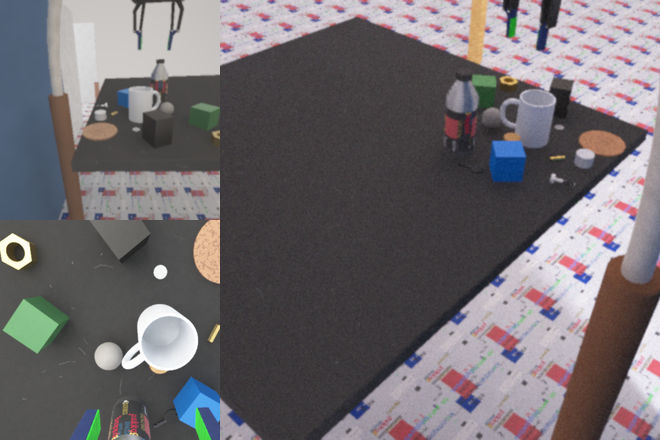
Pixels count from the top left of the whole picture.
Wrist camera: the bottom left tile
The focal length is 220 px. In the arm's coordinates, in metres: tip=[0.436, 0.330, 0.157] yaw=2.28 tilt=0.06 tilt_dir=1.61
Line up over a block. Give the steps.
Block: pixel (121, 227)
Where the gripper would land: (141, 360)
Gap right in the picture ~ -0.018 m
Gap up in the picture ~ 0.154 m
Picture right, in the arm's axes = (cos(yaw), sin(yaw)) = (cos(2.28), sin(2.28)) = (-0.651, 0.759)
Picture up, in the arm's axes = (-sin(yaw), cos(yaw)) = (-0.759, -0.651)
Move = gap right * picture right + gap up * picture up = -0.018 * (-0.651, 0.759) + 0.154 * (-0.759, -0.651) = (-0.105, -0.114) m
Goal = tip + move = (0.436, 0.330) + (-0.105, -0.114) = (0.331, 0.216) m
Distance to move = sqrt((-0.105)**2 + (-0.114)**2) = 0.155 m
Lined up before moving (within 0.02 m)? 0.155 >= 0.02, so no
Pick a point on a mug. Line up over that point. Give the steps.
Mug: pixel (163, 339)
Where the gripper would land: (141, 360)
Gap right in the picture ~ 0.037 m
Gap up in the picture ~ 0.004 m
Picture right, in the arm's axes = (cos(yaw), sin(yaw)) = (cos(2.28), sin(2.28)) = (-0.651, 0.759)
Picture up, in the arm's axes = (-sin(yaw), cos(yaw)) = (-0.759, -0.651)
Move = gap right * picture right + gap up * picture up = 0.037 * (-0.651, 0.759) + 0.004 * (-0.759, -0.651) = (-0.027, 0.025) m
Goal = tip + move = (0.436, 0.330) + (-0.027, 0.025) = (0.409, 0.355) m
Distance to move = sqrt((-0.027)**2 + 0.025**2) = 0.037 m
Lined up before moving (within 0.02 m)? 0.037 >= 0.02, so no
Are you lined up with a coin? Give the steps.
Coin: pixel (160, 271)
Where the gripper would land: (141, 360)
Gap right in the picture ~ 0.034 m
Gap up in the picture ~ 0.108 m
Picture right, in the arm's axes = (cos(yaw), sin(yaw)) = (cos(2.28), sin(2.28)) = (-0.651, 0.759)
Picture up, in the arm's axes = (-sin(yaw), cos(yaw)) = (-0.759, -0.651)
Move = gap right * picture right + gap up * picture up = 0.034 * (-0.651, 0.759) + 0.108 * (-0.759, -0.651) = (-0.104, -0.045) m
Goal = tip + move = (0.436, 0.330) + (-0.104, -0.045) = (0.332, 0.285) m
Distance to move = sqrt((-0.104)**2 + (-0.045)**2) = 0.113 m
Lined up (within 0.02 m)? 0.113 >= 0.02, so no
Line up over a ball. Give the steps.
Ball: pixel (108, 356)
Where the gripper would land: (141, 360)
Gap right in the picture ~ -0.046 m
Gap up in the picture ~ -0.006 m
Picture right, in the arm's axes = (cos(yaw), sin(yaw)) = (cos(2.28), sin(2.28)) = (-0.651, 0.759)
Picture up, in the arm's axes = (-sin(yaw), cos(yaw)) = (-0.759, -0.651)
Move = gap right * picture right + gap up * picture up = -0.046 * (-0.651, 0.759) + (-0.006) * (-0.759, -0.651) = (0.035, -0.031) m
Goal = tip + move = (0.436, 0.330) + (0.035, -0.031) = (0.471, 0.299) m
Distance to move = sqrt(0.035**2 + (-0.031)**2) = 0.047 m
Lined up before moving (within 0.02 m)? 0.047 >= 0.02, so no
